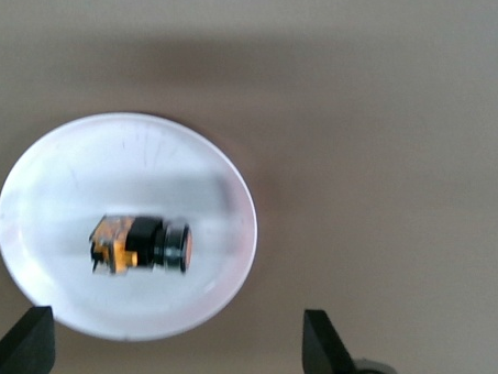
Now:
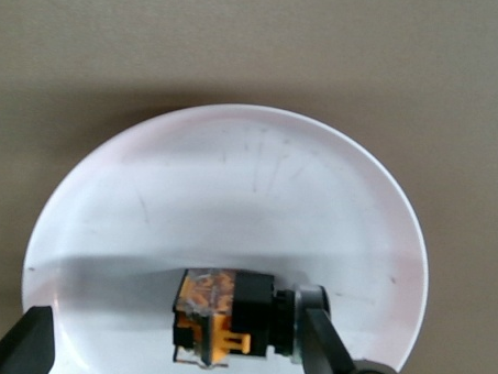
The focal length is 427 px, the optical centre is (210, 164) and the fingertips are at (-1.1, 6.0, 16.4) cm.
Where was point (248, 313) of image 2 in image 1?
[135, 242]
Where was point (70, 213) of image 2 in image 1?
[25, 181]
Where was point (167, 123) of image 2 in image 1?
[82, 124]
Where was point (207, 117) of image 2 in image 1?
[108, 119]
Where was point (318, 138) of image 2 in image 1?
[182, 132]
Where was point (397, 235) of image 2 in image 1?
[236, 193]
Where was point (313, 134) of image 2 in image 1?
[178, 130]
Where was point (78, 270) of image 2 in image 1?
[34, 216]
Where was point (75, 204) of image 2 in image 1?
[28, 175]
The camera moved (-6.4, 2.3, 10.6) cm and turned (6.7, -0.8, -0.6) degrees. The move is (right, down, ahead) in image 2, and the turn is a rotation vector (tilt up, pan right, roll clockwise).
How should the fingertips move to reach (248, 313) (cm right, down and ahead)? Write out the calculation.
Match in image 1: (135, 242)
Lens distortion: small
Corrected for the turn = (135, 242) rotated by (-6.7, 0.8, 0.6) degrees = (138, 294)
Disparity in x = 138 - 248 = -110 px
Pixels from centre = 138 - 210 = -72 px
Depth = (focal length * move right - pixels from centre * move ahead) / disparity = (427 * (-6.4) - (-72) * 10.6) / (-110) = (-2732.8 - (-763.2)) / (-110) = -1969.6 / (-110) = 17.9 cm
Right of the camera = (x - centre x) * depth / focal length = (248 - 210) * 17.9 / 427 = 1.6 cm
Down from the camera = (y - centre y) * depth / focal length = (313 - 164) * 17.9 / 427 = 6.2 cm
From the fingertips = (right, down, depth) - fingertips = (1.6, 6.2, 17.9) - (-1.1, 6.0, 16.4) = (2.7, 0.2, 1.5) cm
Would closing now pinch that exact spot? maybe
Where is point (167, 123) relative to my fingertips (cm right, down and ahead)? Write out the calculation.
Match in image 1: (82, 124)
Lens distortion: small
Corrected for the turn = (82, 124) rotated by (-6.7, 0.8, 0.6) degrees = (89, 173)
Disparity in x = 89 - 167 = -78 px
Pixels from centre = 89 - 210 = -121 px
Depth = (focal length * move right - pixels from centre * move ahead) / disparity = (427 * (-6.4) - (-121) * 10.6) / (-78) = (-2732.8 - (-1282.6)) / (-78) = -1450.2 / (-78) = 18.6 cm
Right of the camera = (x - centre x) * depth / focal length = (167 - 210) * 18.6 / 427 = -1.9 cm
Down from the camera = (y - centre y) * depth / focal length = (123 - 164) * 18.6 / 427 = -1.8 cm
From the fingertips = (right, down, depth) - fingertips = (-1.9, -1.8, 18.6) - (-1.1, 6.0, 16.4) = (-0.8, -7.8, 2.2) cm
Would closing now pinch that exact spot? no
